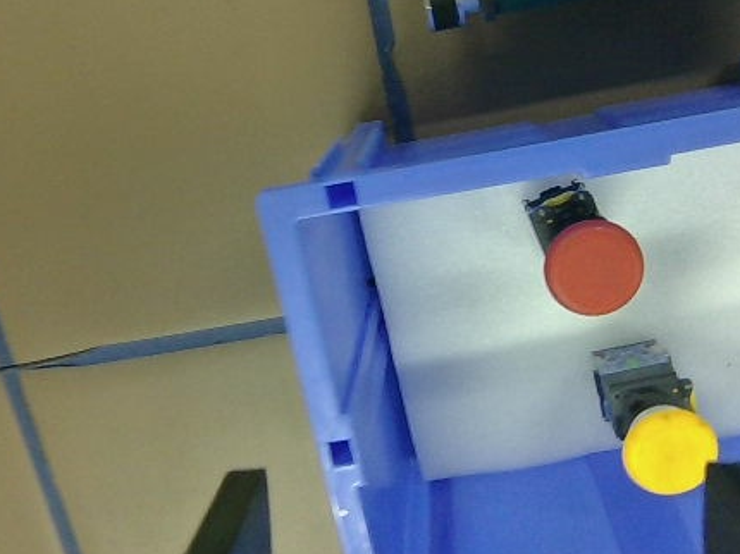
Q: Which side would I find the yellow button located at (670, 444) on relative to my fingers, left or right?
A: Right, judging by the image.
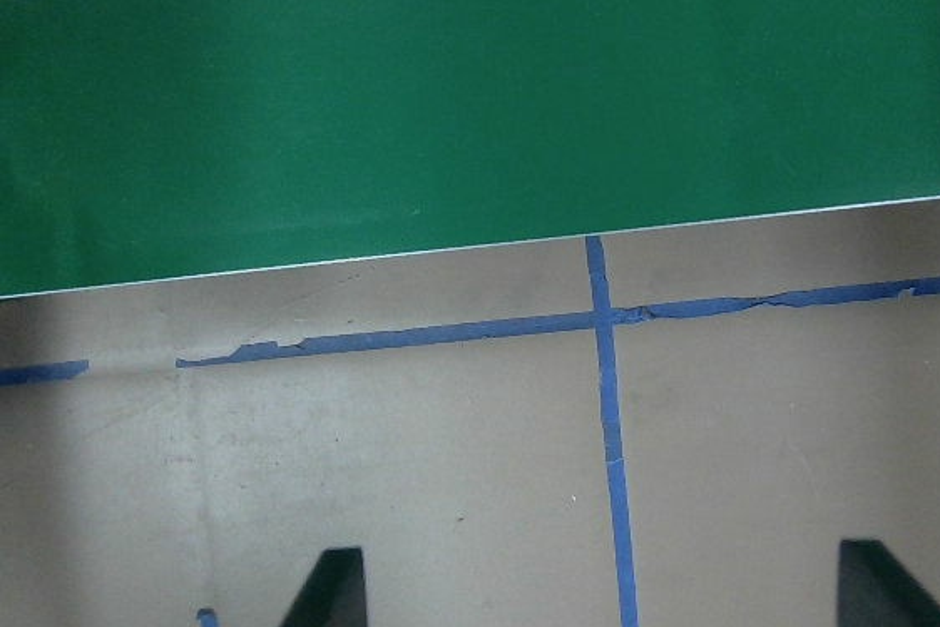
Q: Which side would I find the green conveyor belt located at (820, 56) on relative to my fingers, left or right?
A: Right, judging by the image.
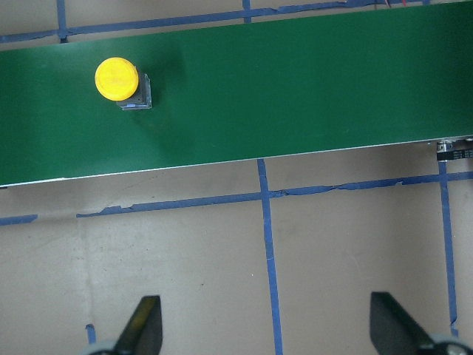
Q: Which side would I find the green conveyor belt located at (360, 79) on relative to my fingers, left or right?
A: Right, judging by the image.
